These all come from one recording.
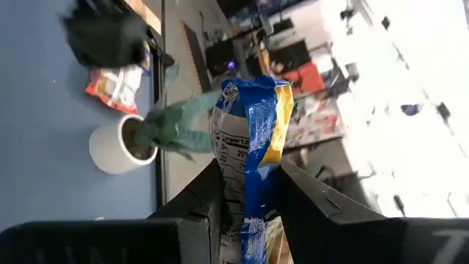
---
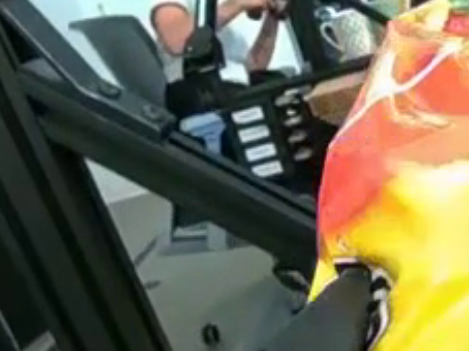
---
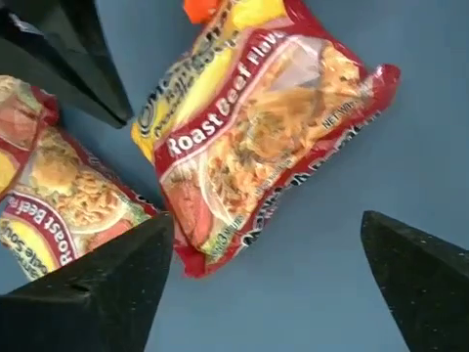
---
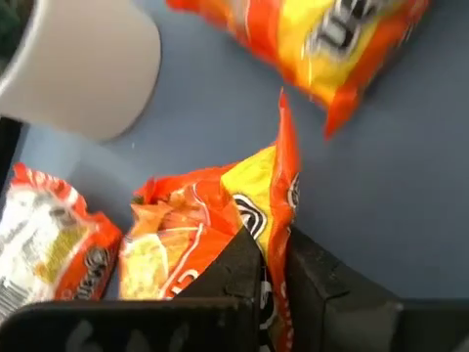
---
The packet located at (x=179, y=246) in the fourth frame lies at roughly 0.13 m from the camera.
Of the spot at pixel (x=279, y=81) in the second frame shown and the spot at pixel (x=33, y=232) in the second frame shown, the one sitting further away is the spot at pixel (x=279, y=81) in the second frame shown.
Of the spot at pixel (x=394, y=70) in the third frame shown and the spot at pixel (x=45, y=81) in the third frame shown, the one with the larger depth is the spot at pixel (x=45, y=81) in the third frame shown.
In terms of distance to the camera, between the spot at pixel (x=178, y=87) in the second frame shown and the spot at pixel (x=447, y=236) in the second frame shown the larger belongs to the spot at pixel (x=178, y=87) in the second frame shown.
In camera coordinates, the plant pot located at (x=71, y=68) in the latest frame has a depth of 0.16 m.
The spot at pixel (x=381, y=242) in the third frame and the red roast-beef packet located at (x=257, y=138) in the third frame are 0.08 m apart.
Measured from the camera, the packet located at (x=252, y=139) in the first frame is 0.08 m away.
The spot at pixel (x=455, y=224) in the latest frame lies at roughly 0.10 m from the camera.
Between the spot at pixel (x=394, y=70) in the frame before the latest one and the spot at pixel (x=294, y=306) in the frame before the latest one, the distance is 0.13 m.
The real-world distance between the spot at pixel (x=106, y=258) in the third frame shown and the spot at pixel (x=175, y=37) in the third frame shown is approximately 0.19 m.
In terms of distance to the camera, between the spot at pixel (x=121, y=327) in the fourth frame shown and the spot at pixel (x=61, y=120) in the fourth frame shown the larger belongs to the spot at pixel (x=61, y=120) in the fourth frame shown.
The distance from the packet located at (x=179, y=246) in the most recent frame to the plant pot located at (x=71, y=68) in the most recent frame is 0.11 m.
